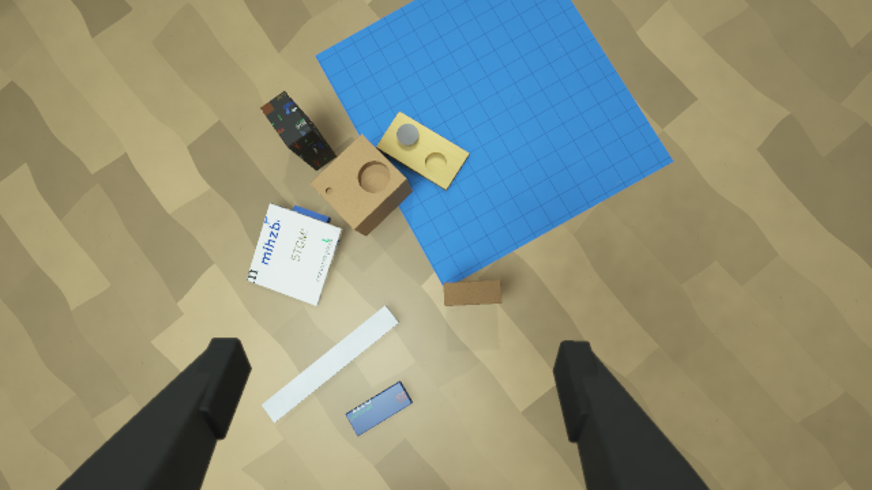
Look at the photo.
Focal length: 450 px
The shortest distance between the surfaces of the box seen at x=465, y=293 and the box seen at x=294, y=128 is 19 cm.
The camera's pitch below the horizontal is 84 deg.
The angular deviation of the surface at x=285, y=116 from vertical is 90 deg.
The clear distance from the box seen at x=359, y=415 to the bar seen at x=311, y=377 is 4 cm.
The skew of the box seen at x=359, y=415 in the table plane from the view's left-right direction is 31 deg.
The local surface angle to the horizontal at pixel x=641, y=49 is 0 deg.
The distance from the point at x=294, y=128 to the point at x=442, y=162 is 16 cm.
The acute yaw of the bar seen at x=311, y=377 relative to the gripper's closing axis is 39 deg.
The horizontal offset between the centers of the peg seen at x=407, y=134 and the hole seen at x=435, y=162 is 4 cm.
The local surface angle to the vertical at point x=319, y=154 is 0 deg.
